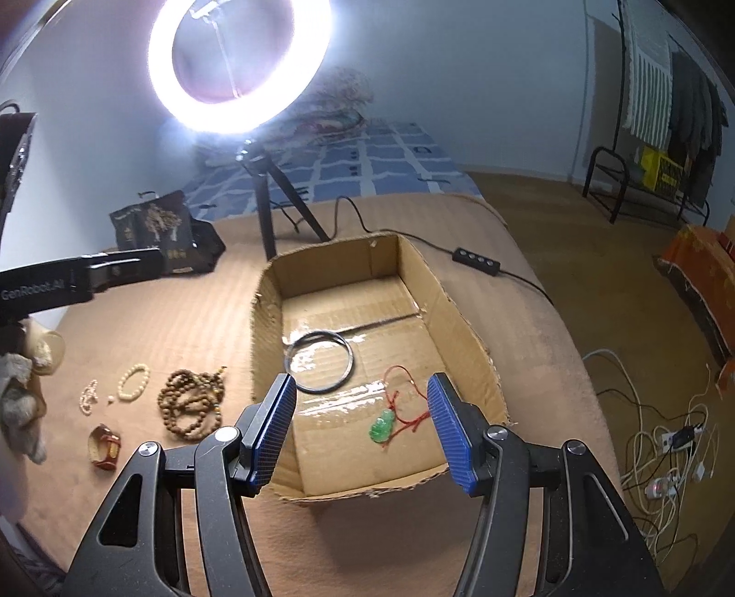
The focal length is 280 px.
Q1. Estimate how far from the lens the surface at 568,402 is.
A1. 22.3 centimeters

Q2. what depth is the surface at 265,305 at
A2. 29.0 centimeters

Q3. Is the surface at 348,156 nearer the camera than the surface at 534,422 is?
A3. No

Q4. Which one is farther, camera-wise: the surface at 239,489 or the surface at 560,107?
A4. The surface at 560,107

Q5. Depth reading at the surface at 368,453?
A5. 21.1 centimeters

